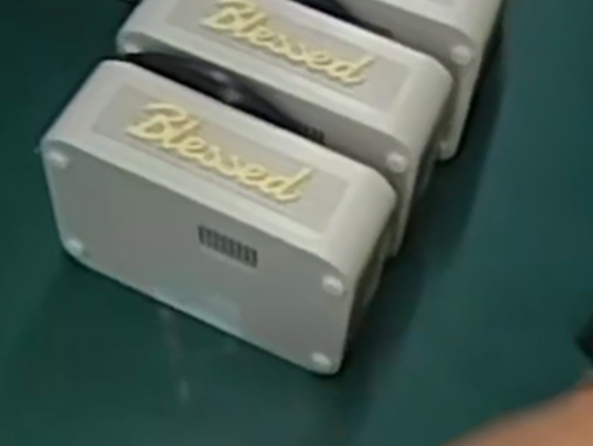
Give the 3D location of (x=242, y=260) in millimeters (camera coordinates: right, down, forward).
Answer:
(-20, 14, 477)

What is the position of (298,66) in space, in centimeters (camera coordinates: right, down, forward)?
(0.1, -5.9, 48.0)

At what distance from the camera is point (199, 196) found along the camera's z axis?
1.495 feet

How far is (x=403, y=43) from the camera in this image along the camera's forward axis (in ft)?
1.621

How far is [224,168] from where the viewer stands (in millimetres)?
457

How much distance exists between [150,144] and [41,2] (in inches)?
8.03

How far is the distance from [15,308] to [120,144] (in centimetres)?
30.4

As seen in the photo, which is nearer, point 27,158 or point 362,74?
point 362,74

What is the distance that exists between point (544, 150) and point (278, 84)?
0.555 feet

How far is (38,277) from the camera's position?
730 mm

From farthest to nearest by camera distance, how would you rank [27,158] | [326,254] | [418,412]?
1. [27,158]
2. [418,412]
3. [326,254]

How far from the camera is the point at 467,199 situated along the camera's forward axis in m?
0.567

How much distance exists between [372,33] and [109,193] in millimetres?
117

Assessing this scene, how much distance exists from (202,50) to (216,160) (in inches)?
1.98

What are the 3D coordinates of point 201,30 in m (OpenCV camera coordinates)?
(-0.036, -0.073, 0.487)

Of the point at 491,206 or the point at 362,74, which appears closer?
the point at 362,74

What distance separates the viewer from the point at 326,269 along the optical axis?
45.2 centimetres

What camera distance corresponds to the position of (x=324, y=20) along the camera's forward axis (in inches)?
19.45

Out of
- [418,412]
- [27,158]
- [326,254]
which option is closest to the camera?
[326,254]

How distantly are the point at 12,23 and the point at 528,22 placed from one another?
25.7 cm

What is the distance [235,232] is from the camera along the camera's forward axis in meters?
0.459

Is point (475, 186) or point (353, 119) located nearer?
point (353, 119)

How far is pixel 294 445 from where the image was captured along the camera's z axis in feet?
1.699
